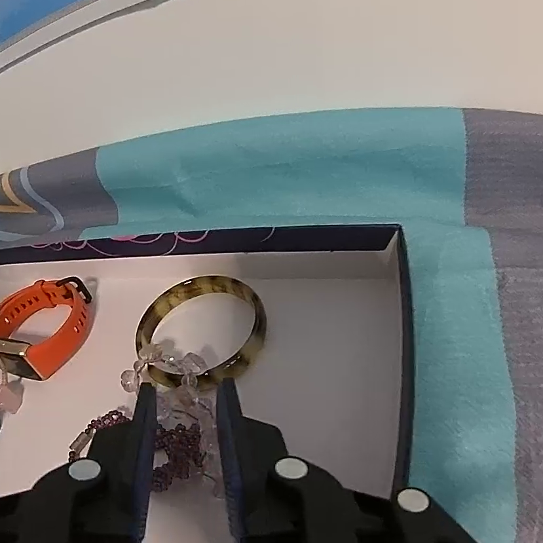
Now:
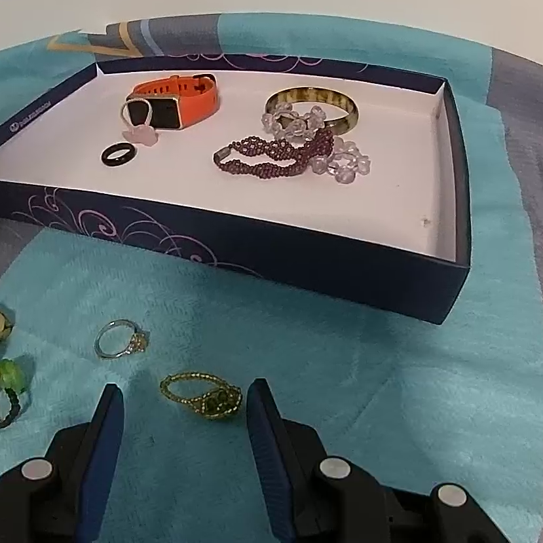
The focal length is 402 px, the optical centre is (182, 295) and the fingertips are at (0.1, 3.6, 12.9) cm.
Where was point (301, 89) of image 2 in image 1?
[189, 283]
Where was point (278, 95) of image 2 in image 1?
[157, 304]
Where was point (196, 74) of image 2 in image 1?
[61, 275]
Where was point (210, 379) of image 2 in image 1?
out of view
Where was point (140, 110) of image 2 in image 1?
out of view
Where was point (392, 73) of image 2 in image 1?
[311, 232]
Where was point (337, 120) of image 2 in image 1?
[226, 363]
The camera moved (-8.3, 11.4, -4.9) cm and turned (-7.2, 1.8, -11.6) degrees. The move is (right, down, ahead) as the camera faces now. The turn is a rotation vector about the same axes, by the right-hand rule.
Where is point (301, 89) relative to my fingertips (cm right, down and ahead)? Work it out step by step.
Same point in image 1: (189, 283)
Lens distortion: too large to triangulate
Estimated depth ≈ 24.7 cm
Right of the camera ≈ 8.3 cm
Down from the camera ≈ -14.4 cm
From the fingertips = (right, down, depth) − fingertips = (8.3, -14.4, 24.7) − (0.1, 3.6, 12.9) = (8.2, -18.0, 11.8) cm
Between the fingers? no
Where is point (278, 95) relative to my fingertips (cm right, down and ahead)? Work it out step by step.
Same point in image 1: (157, 304)
Lens distortion: too large to triangulate
Estimated depth ≈ 24.6 cm
Right of the camera ≈ 6.6 cm
Down from the camera ≈ -13.7 cm
From the fingertips = (right, down, depth) − fingertips = (6.6, -13.7, 24.6) − (0.1, 3.6, 12.9) = (6.5, -17.3, 11.7) cm
Between the fingers? no
